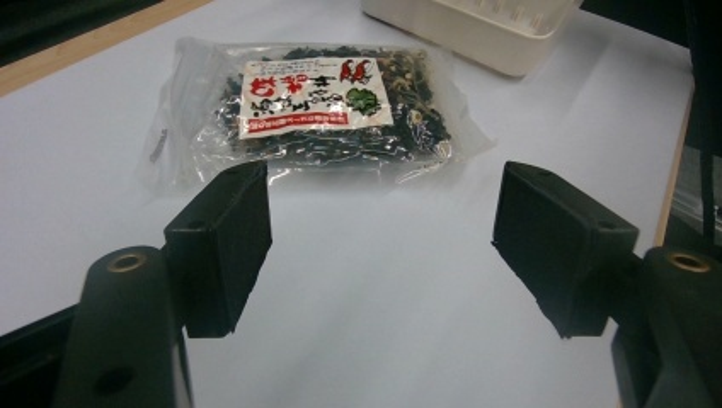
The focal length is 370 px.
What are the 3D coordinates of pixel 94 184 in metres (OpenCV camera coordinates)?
(-0.195, -0.015, 0.269)

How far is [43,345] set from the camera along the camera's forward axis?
64mm

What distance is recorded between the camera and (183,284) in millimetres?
76

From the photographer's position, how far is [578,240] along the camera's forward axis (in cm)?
7.6

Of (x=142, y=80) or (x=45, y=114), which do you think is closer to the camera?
(x=45, y=114)

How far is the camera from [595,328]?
0.080 metres

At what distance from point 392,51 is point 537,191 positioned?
32.0 cm

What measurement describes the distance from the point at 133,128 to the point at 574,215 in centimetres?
33.3

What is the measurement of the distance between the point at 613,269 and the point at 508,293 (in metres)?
0.185

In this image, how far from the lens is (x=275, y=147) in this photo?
27.8 cm

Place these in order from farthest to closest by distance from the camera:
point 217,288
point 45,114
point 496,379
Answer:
1. point 45,114
2. point 496,379
3. point 217,288

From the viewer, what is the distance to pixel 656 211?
0.301 metres

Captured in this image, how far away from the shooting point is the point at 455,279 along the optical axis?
24.8 centimetres

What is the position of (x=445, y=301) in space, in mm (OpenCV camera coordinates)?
(55, 63, 239)

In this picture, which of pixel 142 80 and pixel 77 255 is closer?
pixel 77 255

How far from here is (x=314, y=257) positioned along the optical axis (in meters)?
0.249

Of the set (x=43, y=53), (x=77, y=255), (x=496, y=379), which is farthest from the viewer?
(x=43, y=53)

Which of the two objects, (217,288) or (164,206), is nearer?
(217,288)

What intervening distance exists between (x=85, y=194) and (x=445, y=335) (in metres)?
0.267

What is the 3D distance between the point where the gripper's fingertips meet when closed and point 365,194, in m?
0.176

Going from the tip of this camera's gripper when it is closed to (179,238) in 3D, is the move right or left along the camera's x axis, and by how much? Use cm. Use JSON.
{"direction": "left", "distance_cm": 4.0}

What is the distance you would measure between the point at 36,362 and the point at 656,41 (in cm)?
63.9

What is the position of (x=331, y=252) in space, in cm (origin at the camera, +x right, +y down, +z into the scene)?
(-2.0, 3.3, 25.2)

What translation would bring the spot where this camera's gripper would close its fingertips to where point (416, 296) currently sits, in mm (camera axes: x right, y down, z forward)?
(31, 64, 131)

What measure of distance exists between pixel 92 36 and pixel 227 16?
14.4cm

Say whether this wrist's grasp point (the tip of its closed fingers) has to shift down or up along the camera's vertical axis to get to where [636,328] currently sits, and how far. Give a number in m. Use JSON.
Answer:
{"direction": "down", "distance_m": 0.027}

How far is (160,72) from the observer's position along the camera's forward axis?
1.152 ft
